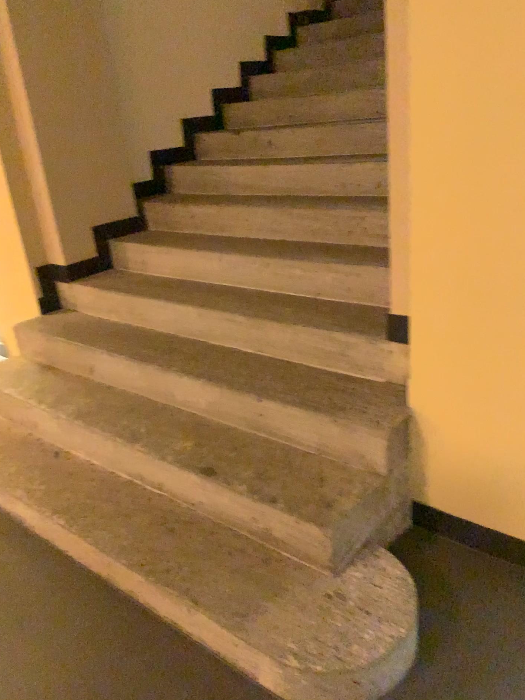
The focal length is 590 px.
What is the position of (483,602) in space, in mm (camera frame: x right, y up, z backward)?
(632, -722, -1700)

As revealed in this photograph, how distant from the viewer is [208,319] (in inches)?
98.8

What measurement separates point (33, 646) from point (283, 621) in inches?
29.9

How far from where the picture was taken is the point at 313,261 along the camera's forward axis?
2.61 metres

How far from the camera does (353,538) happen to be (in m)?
1.74

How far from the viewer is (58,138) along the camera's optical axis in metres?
2.95

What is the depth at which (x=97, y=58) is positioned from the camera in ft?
10.0

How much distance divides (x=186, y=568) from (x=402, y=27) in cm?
159

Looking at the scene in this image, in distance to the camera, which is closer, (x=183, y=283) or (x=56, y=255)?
(x=183, y=283)

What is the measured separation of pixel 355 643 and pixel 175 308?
1618mm

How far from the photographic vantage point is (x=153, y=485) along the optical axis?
2.11m

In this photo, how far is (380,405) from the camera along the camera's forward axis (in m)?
1.92

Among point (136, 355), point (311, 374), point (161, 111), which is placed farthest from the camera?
point (161, 111)

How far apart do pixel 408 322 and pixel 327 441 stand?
463 mm

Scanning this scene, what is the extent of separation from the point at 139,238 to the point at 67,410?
1217 millimetres

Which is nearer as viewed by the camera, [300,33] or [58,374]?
[58,374]

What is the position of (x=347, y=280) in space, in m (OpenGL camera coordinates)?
(0.34, 0.28, -2.34)

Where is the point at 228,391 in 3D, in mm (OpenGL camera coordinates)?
(-125, -151, -2152)

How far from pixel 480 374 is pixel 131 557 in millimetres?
1180

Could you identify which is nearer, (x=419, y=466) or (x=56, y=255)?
(x=419, y=466)

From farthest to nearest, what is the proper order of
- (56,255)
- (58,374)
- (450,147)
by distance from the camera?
(56,255) → (58,374) → (450,147)

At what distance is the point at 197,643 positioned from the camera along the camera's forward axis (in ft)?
5.42

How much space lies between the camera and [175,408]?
2344mm
